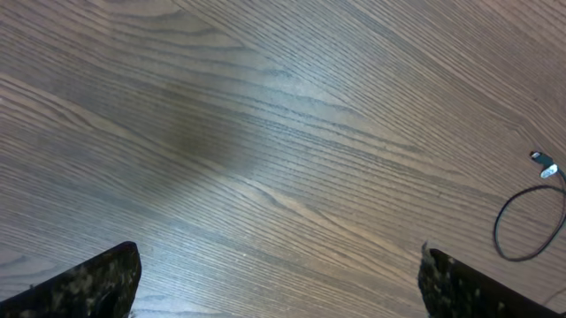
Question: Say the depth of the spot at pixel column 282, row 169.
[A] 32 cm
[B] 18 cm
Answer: [A] 32 cm

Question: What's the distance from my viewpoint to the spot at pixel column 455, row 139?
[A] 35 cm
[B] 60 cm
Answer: [A] 35 cm

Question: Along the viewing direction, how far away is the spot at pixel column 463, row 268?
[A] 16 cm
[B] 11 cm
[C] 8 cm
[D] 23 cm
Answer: [C] 8 cm

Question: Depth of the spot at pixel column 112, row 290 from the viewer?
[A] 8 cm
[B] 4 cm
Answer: [A] 8 cm

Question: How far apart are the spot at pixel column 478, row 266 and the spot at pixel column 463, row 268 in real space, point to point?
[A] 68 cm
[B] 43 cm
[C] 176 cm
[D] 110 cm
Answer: [B] 43 cm

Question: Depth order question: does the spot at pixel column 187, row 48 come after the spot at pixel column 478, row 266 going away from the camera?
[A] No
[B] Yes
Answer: [A] No

